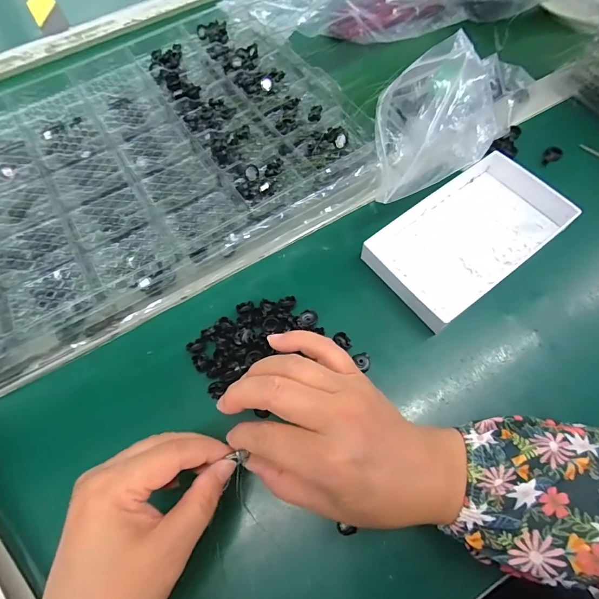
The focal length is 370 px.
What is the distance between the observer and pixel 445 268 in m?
0.342

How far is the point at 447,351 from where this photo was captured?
0.312 metres

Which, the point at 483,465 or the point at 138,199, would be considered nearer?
the point at 483,465

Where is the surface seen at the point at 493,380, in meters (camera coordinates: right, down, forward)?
(0.157, 0.065, 0.298)

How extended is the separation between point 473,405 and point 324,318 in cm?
13.7

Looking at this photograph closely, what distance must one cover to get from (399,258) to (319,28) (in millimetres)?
363

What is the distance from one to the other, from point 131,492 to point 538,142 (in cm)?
48.3

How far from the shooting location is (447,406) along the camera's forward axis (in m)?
0.292

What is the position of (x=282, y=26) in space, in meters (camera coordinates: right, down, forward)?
(-0.020, -0.324, 0.436)

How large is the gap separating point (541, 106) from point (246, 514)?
525 mm

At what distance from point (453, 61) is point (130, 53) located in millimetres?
362

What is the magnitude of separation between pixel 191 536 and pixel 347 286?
0.724 ft

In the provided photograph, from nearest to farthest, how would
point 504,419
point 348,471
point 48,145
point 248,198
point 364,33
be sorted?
point 348,471
point 504,419
point 248,198
point 48,145
point 364,33

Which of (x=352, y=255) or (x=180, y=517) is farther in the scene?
(x=352, y=255)

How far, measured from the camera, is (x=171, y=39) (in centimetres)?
43.9

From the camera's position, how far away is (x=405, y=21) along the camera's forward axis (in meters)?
0.509

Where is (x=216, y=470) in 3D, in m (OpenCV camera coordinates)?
(-0.049, 0.100, 0.216)

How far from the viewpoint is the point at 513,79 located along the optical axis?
1.305ft

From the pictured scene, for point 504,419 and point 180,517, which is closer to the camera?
point 180,517

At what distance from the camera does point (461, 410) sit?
0.290 meters

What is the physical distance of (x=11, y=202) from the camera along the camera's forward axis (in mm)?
358

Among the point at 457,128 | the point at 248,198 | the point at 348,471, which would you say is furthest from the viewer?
the point at 248,198

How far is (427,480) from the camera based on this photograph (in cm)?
20.4
